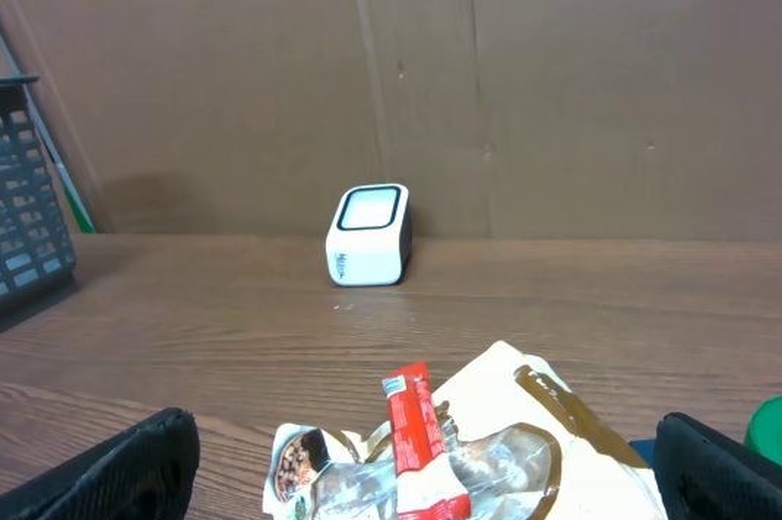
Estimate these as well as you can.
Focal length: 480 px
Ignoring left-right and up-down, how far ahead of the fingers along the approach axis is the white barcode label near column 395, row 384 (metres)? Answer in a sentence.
Ignoring sideways offset, the white barcode label near column 395, row 384 is ahead of the fingertips along the gripper's pointing direction by 0.185 metres.
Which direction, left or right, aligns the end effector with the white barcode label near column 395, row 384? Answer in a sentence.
Measured against the claw, the white barcode label near column 395, row 384 lies left.
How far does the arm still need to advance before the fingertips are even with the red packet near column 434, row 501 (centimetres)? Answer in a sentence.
Looking down the gripper's axis, the fingertips are behind the red packet near column 434, row 501 by 7.4 centimetres.
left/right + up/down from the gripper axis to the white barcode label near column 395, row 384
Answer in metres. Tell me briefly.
Go 0.024 metres to the left and 0.139 metres down.
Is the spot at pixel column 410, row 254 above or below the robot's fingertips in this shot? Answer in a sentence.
In the shot, the spot at pixel column 410, row 254 is above the robot's fingertips.
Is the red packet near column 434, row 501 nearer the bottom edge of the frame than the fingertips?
Yes.
